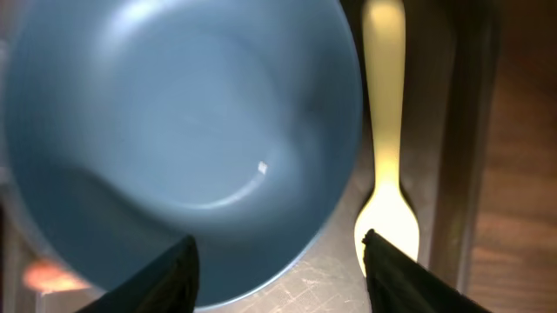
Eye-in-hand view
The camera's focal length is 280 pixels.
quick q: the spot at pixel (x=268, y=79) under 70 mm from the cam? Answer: no
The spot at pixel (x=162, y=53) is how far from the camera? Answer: approximately 185 mm
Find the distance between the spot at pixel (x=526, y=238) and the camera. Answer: approximately 148 mm
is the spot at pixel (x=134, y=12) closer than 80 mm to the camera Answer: no
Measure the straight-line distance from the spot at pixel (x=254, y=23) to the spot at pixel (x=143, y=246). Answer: approximately 153 mm
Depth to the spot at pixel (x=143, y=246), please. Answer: approximately 177 mm
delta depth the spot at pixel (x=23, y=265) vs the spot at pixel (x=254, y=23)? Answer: approximately 53 mm
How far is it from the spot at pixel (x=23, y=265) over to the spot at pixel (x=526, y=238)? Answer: approximately 340 mm
